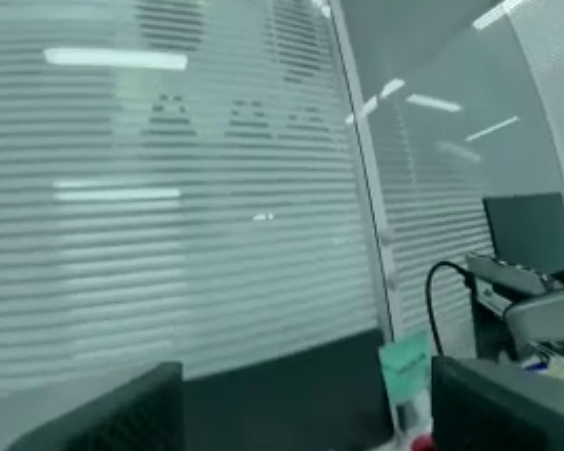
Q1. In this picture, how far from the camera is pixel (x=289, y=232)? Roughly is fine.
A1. 63 cm

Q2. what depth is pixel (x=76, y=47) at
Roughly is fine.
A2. 52 cm

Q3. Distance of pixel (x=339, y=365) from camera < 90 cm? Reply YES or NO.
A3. YES

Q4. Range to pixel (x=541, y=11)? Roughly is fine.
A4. 118 cm

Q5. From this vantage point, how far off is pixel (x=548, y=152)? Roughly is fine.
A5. 125 cm

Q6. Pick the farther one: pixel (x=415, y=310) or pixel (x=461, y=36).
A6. pixel (x=461, y=36)

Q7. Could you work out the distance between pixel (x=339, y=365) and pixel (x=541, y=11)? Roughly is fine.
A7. 202 cm

